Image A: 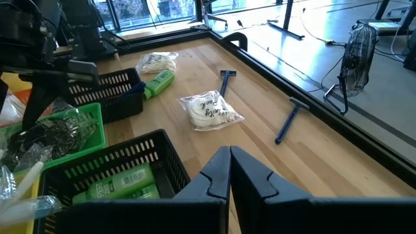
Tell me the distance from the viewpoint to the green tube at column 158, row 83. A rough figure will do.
18 inches
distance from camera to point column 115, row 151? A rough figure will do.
11 inches
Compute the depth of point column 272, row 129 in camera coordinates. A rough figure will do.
15 inches
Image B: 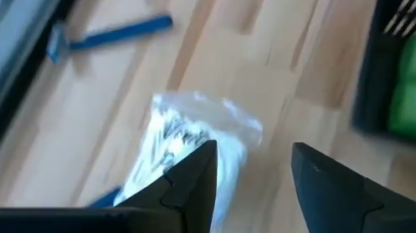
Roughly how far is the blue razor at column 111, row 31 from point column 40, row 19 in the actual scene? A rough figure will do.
3 inches
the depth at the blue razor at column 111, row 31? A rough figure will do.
10 inches
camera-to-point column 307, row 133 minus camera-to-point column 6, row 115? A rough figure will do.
-2 inches
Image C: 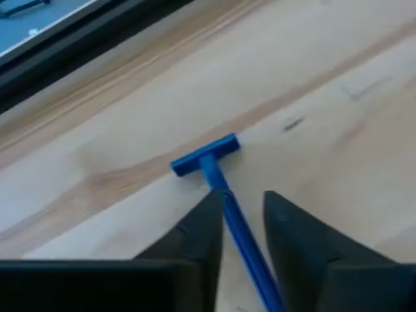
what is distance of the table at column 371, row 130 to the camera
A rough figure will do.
6 inches
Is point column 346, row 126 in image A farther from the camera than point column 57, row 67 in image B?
yes
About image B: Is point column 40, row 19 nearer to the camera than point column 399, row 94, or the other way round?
point column 399, row 94
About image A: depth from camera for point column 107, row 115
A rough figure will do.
15 inches
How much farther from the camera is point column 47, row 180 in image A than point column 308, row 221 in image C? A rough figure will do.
7 inches
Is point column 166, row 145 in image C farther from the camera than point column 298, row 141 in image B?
no
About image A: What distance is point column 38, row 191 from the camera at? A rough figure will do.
9 inches
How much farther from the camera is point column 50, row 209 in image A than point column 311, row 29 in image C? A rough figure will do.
1 inch
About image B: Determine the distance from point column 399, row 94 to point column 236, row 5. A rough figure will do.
6 inches
